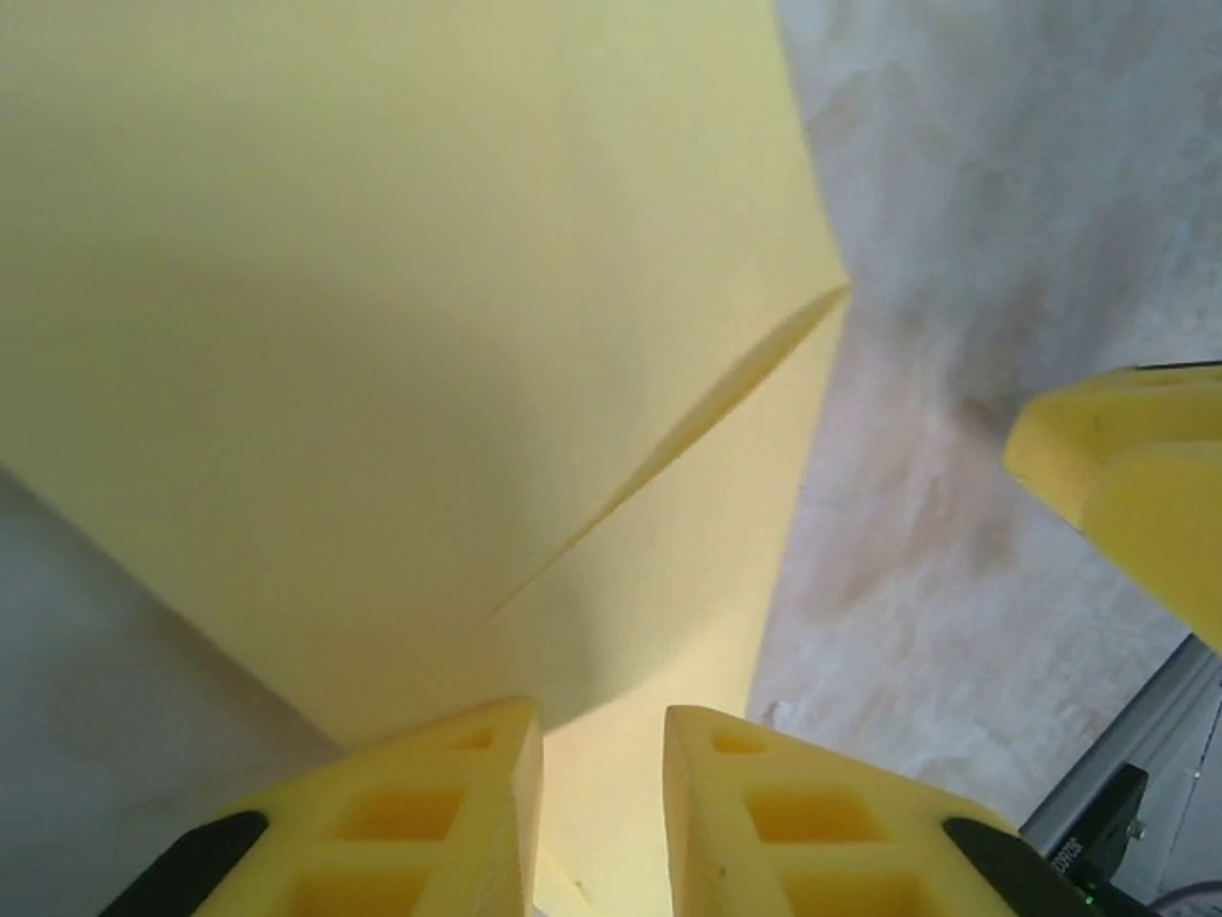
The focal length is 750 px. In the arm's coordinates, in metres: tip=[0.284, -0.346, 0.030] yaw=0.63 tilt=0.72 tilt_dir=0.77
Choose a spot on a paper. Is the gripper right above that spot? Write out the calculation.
Paper: pixel (382, 344)
Going straight down, the gripper lands at: (538, 685)
Error right in the image ≈ -0.017 m
Error up in the image ≈ 0.050 m
Image right, in the arm's axes = (cos(yaw), sin(yaw)) = (cos(0.63), sin(0.63)) = (0.808, 0.589)
Image up, in the arm's axes = (-sin(yaw), cos(yaw)) = (-0.589, 0.808)
Move = error right × image right + error up × image up = -0.017 × (0.808, 0.589) + 0.050 × (-0.589, 0.808) = (-0.043, 0.030) m
New position = tip + move = (0.284, -0.346) + (-0.043, 0.030) = (0.241, -0.316) m
Length of the move = √((-0.043)² + 0.030²) = 0.052 m
Lined up (within 0.02 m)? 0.052 ≥ 0.02, so no
